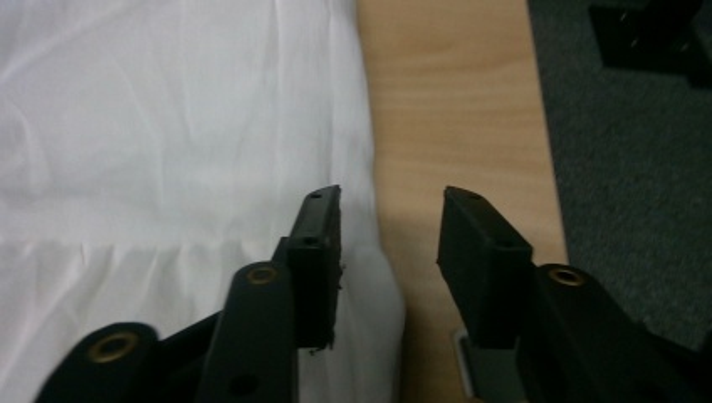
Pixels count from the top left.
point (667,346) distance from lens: 6 cm.
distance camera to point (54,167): 16 cm.
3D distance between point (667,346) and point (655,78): 123 cm.
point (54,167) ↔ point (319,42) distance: 14 cm.
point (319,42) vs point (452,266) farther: Point (319,42).
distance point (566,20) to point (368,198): 128 cm.
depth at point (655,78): 97 cm.
